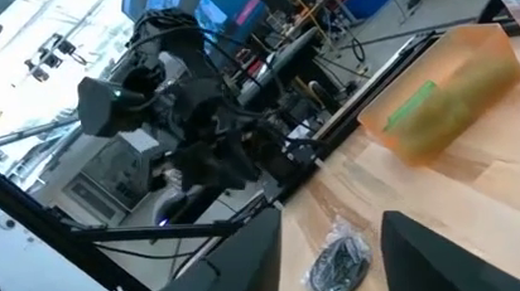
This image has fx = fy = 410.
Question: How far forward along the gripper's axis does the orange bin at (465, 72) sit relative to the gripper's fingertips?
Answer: Approximately 36.8 cm.

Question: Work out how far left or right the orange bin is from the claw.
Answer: 18.1 cm right.

